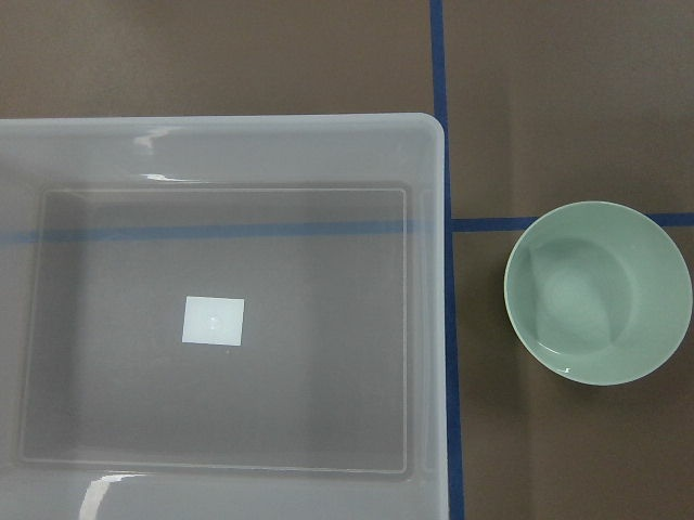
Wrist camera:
Give the depth of the spot at pixel x=272, y=320 relative to the camera. No need to be exact. Don't use digits.
=> Fifteen inches
Give the depth of the bowl at x=598, y=290 relative to the camera. No need to be exact. Don't use digits.
=> Fourteen inches
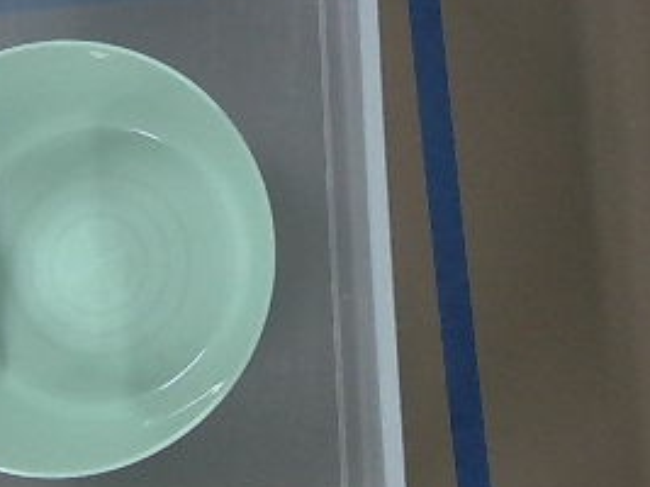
Give the depth of the spot at pixel x=480, y=381 relative to the camera. No need to be exact. Don't use digits.
=> Thirteen inches
Give the depth of the spot at pixel x=303, y=422 relative to the camera. No need to be exact. Don't use digits.
=> Fourteen inches
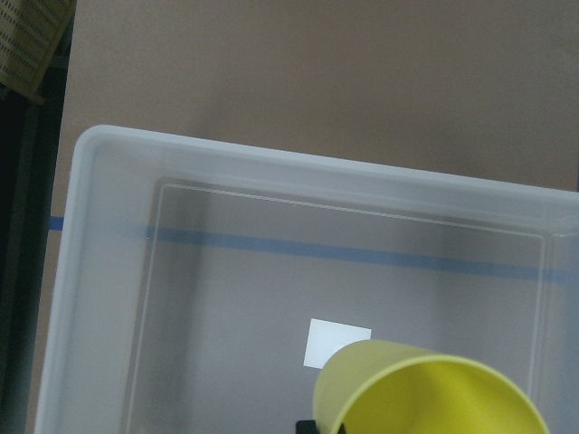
Give the depth of the spot at pixel x=386, y=208 relative to the camera. No need to be exact. Don't use digits.
=> Twelve inches
Give the depth of the spot at pixel x=35, y=74 relative to the camera. No need to be exact. Don't use digits.
=> Forty-three inches
